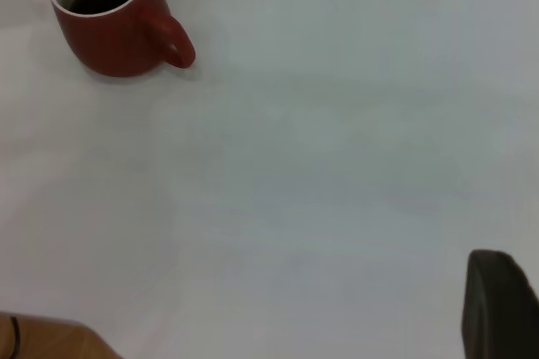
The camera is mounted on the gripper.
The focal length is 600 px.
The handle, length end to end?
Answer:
Maybe 60 mm.
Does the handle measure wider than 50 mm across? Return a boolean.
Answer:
False
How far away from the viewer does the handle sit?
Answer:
Roughly 550 mm.
